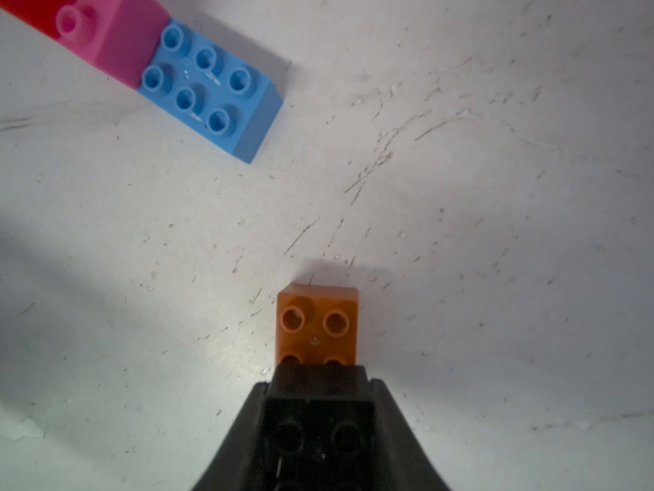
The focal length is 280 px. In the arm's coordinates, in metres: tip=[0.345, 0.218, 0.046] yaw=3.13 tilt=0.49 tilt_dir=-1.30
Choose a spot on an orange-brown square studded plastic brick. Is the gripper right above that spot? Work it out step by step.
Orange-brown square studded plastic brick: pixel (317, 311)
Where the gripper would land: (318, 397)
Offset right in the picture ≈ -0.002 m
Offset up in the picture ≈ 0.026 m
Picture right, in the arm's axes = (cos(yaw), sin(yaw)) = (cos(3.13), sin(3.13)) = (-1.000, 0.012)
Picture up, in the arm's axes = (-sin(yaw), cos(yaw)) = (-0.012, -1.000)
Move = offset right · picture right + offset up · picture up = -0.002 · (-1.000, 0.012) + 0.026 · (-0.012, -1.000) = (0.002, -0.026) m
Goal = tip + move = (0.345, 0.218) + (0.002, -0.026) = (0.347, 0.192) m
Length of the move = √(0.002² + (-0.026)²) = 0.026 m
Lined up (within 0.02 m)? 0.026 ≥ 0.02, so no
